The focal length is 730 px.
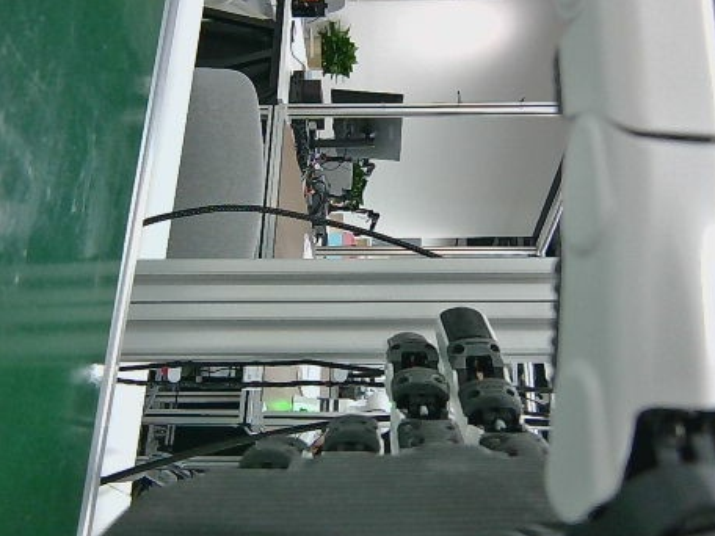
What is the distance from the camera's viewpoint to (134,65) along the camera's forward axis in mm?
334

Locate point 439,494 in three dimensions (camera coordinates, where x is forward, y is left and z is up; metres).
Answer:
(0.085, -0.009, -0.026)

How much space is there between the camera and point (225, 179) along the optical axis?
1.462 metres

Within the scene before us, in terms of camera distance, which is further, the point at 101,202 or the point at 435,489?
the point at 101,202

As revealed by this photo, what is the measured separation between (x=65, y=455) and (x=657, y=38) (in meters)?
0.253

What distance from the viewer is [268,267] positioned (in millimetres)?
470

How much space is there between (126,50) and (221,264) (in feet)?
0.581

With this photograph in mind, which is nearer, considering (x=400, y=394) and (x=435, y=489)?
(x=435, y=489)

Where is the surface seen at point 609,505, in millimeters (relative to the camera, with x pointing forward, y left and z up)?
(65, -22, -21)

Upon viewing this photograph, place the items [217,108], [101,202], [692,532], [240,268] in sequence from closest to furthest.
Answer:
[692,532] → [101,202] → [240,268] → [217,108]

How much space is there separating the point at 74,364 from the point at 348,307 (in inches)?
8.38

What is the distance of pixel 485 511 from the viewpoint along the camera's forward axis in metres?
0.081

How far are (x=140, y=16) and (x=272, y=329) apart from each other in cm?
20.3

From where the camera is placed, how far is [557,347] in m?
0.071

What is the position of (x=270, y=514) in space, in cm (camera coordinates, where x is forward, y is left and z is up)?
(8.2, 1.0, -2.8)

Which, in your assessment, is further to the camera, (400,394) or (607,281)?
(400,394)

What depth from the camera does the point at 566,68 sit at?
7.4 centimetres

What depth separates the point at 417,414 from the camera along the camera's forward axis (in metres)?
0.202

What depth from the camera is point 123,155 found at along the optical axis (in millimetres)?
321

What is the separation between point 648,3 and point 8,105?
0.666 feet

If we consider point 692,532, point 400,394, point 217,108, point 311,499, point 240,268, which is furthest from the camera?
point 217,108

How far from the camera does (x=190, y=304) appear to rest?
463 millimetres

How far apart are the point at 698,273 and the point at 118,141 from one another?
0.945ft
